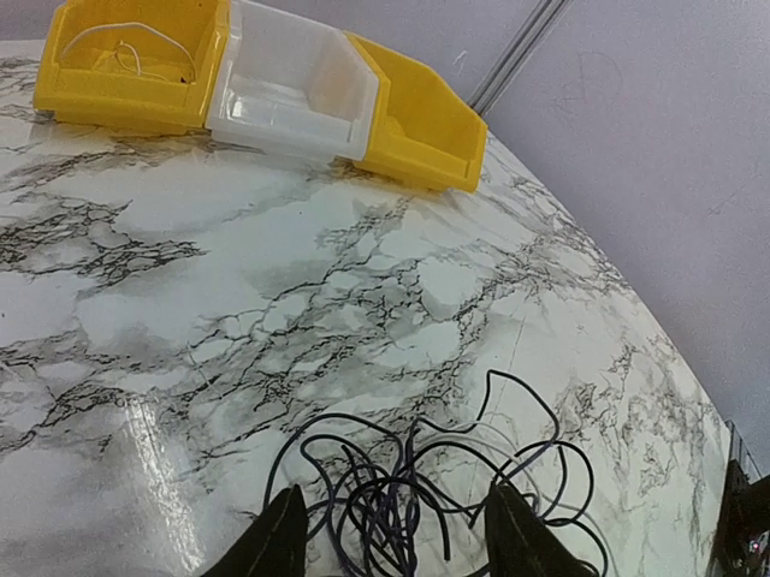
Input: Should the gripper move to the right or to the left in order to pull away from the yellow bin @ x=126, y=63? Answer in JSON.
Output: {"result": "right"}
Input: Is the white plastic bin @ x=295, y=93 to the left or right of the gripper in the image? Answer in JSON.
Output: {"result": "left"}
